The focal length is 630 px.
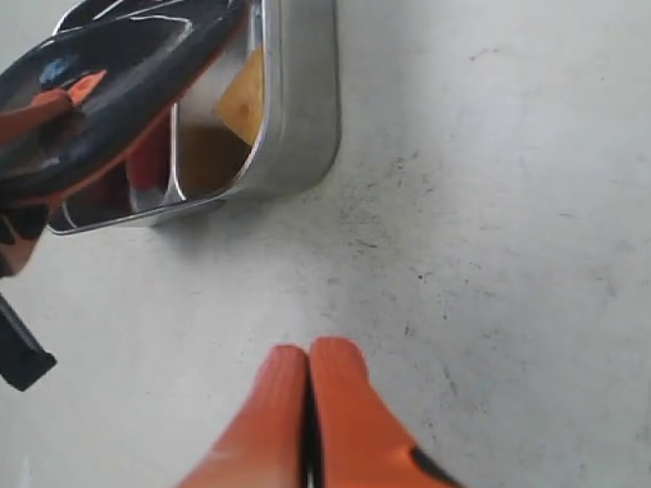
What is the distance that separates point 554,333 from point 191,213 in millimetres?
235

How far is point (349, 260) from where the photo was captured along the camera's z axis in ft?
1.00

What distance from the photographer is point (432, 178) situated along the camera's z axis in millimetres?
276

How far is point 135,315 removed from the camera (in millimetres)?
430

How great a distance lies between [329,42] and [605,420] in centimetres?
20.8

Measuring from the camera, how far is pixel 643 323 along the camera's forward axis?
21.7 centimetres

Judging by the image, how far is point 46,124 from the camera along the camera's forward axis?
235mm

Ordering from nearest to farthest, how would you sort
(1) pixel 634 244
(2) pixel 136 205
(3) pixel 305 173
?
(1) pixel 634 244, (3) pixel 305 173, (2) pixel 136 205

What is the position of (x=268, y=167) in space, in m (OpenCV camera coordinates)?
(-0.025, -0.034, 0.274)

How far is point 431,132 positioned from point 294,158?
62 millimetres

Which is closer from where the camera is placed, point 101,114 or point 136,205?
point 101,114

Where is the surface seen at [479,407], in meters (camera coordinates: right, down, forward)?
(0.061, 0.064, 0.255)

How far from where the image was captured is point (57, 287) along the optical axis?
512 mm

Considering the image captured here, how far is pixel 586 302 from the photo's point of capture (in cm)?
23.0

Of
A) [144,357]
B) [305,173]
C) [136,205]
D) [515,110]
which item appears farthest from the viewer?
[144,357]

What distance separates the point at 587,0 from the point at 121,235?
0.34 m

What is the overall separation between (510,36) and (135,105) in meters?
0.15

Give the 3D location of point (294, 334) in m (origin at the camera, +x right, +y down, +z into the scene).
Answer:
(-0.016, 0.047, 0.326)

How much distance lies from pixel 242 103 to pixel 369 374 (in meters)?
0.14

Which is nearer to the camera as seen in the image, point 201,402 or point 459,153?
point 459,153

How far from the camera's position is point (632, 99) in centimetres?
22.4

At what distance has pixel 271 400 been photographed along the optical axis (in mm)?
93
